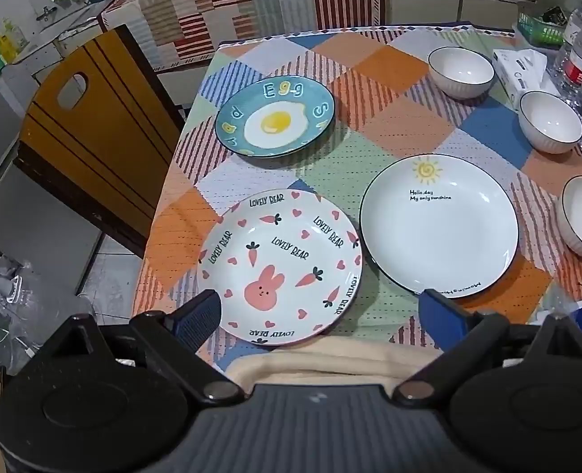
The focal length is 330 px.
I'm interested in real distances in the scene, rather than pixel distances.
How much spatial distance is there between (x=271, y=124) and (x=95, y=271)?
51.20 inches

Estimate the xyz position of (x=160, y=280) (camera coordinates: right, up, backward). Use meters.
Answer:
(-0.180, -0.062, -0.435)

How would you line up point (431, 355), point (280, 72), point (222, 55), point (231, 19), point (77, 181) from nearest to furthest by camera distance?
point (431, 355) < point (77, 181) < point (280, 72) < point (222, 55) < point (231, 19)

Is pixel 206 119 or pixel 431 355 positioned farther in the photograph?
pixel 206 119

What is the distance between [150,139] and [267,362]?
2.106 feet

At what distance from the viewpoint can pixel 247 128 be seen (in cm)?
53.5

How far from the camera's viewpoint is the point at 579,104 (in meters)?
0.39

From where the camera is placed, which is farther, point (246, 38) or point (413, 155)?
point (246, 38)

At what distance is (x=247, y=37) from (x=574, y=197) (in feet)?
4.81

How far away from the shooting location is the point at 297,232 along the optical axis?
1.396 ft

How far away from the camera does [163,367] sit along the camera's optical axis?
0.07 m

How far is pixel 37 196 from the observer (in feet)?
5.49

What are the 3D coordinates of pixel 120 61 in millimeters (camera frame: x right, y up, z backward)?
(-391, 378, -600)

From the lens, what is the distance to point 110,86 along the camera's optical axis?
1.974 ft

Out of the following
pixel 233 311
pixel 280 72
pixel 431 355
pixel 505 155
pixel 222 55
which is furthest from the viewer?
pixel 222 55

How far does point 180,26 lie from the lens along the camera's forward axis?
128.7 centimetres

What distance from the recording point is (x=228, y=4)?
3.927 feet

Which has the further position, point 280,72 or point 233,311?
point 280,72

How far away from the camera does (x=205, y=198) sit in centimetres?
49.1

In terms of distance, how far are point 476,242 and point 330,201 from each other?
20.0cm

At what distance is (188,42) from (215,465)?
1.71 meters

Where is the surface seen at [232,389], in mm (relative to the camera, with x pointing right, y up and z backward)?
(-13, -32, -65)

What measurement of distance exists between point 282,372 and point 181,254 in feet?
0.75
